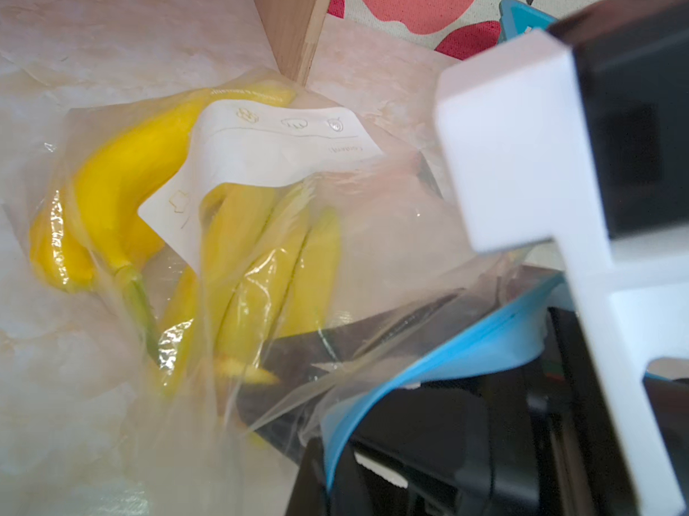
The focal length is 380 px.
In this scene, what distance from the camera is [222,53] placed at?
386 mm

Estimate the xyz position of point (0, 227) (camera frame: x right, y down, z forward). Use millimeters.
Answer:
(-221, -19, 231)

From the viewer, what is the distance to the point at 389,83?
1.532 feet

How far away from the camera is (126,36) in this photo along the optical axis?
0.35 m

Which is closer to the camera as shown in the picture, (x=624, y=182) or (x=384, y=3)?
(x=624, y=182)

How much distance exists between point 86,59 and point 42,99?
6.0 centimetres

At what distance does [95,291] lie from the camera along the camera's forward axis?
23.1 centimetres

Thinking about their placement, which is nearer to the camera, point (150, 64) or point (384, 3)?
point (150, 64)

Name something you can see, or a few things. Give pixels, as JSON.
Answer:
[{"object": "bananas", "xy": [123, 184]}]

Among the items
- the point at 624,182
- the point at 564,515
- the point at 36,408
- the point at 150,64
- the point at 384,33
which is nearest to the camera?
the point at 624,182

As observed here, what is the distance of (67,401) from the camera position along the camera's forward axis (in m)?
0.20

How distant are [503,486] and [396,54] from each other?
0.52m

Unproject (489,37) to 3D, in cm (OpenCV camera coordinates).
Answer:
(22.1, -31.8, 57.6)

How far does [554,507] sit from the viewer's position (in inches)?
3.40

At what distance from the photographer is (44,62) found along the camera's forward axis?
0.30 m

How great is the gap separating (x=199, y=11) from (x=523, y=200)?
1.547ft

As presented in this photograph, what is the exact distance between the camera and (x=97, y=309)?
0.752ft

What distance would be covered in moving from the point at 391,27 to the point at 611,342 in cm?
59.5
